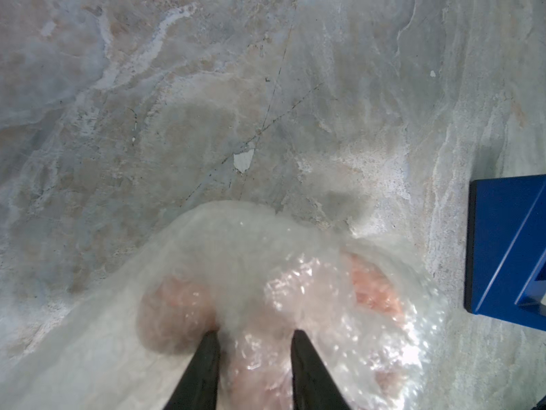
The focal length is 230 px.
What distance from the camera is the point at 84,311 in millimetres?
140

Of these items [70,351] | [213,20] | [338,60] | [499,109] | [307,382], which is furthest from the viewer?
[499,109]

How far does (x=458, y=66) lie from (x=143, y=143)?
0.359 m

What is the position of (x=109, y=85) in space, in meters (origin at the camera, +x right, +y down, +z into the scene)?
(-0.110, -0.075, 0.146)

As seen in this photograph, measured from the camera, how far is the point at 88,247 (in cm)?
14.1

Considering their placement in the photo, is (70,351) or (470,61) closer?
(70,351)

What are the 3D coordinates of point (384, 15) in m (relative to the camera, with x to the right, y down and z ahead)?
(0.112, -0.180, 0.245)

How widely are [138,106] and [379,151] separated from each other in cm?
22.1

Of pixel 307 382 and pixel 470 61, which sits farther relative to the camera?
pixel 470 61

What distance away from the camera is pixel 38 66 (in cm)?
13.1

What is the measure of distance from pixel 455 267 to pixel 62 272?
1.262 feet

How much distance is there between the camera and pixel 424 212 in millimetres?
269

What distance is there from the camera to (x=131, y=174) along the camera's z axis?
0.151 m

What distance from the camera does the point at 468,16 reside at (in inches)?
11.77

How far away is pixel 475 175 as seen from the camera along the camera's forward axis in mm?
306

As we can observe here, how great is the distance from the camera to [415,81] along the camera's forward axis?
0.264m

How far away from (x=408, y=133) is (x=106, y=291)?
309 mm
